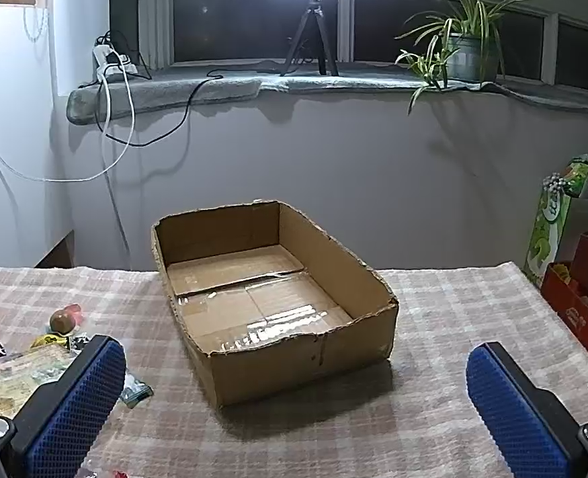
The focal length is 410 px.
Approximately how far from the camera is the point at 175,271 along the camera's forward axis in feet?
1.545

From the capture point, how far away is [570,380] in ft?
0.974

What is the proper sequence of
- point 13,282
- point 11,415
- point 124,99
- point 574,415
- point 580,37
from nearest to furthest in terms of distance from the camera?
point 11,415 < point 574,415 < point 13,282 < point 124,99 < point 580,37

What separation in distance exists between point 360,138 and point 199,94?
1.083 feet

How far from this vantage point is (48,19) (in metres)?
0.671

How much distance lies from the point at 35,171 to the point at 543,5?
1847 millimetres

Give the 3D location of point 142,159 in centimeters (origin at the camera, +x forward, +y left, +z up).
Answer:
(81.8, 31.9, 16.5)

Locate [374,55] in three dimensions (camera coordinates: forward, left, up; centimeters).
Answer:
(142.2, -30.2, 68.3)

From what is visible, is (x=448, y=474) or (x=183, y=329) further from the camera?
(x=183, y=329)

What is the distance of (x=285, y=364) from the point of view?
28.8cm

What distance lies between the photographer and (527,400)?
7.7 centimetres

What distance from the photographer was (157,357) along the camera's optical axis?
348 mm

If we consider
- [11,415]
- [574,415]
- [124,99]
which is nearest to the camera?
[11,415]

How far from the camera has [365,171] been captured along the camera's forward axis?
82.7 cm

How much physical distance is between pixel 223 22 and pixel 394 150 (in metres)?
0.981

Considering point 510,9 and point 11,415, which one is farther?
point 510,9

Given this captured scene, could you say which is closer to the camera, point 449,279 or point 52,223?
point 449,279

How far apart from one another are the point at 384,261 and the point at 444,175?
23.3cm

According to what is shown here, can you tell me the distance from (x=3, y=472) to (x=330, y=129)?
79.4cm

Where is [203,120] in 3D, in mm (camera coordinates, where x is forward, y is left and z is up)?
(786, 180, 234)

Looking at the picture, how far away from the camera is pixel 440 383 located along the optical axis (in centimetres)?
31.9

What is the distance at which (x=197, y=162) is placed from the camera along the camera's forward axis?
0.822 meters

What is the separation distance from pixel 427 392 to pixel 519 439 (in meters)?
0.254
